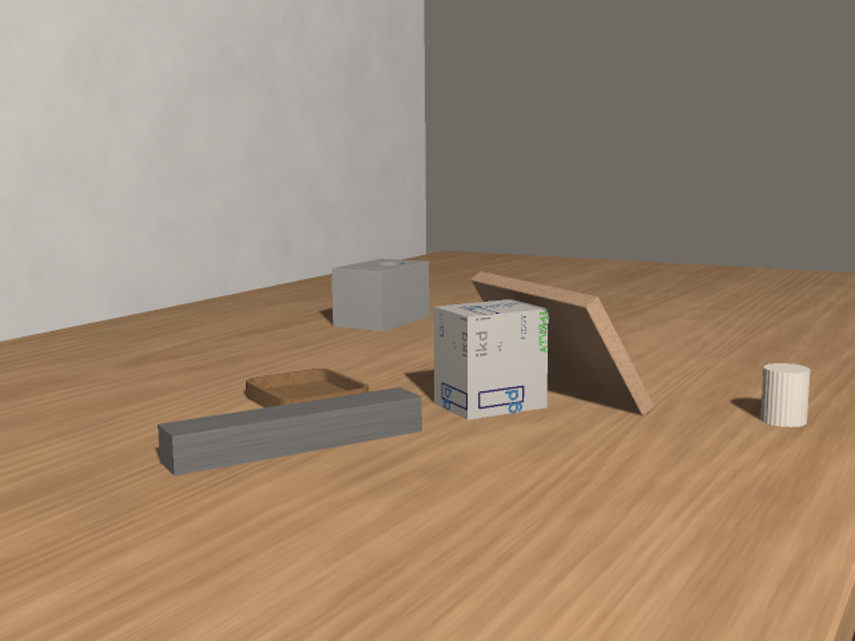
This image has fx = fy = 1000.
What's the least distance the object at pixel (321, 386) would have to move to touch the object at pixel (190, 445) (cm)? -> about 4.0 centimetres
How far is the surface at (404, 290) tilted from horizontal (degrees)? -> about 90 degrees
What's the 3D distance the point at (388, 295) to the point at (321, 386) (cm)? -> about 22.1 centimetres
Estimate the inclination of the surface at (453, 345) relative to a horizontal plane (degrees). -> about 90 degrees
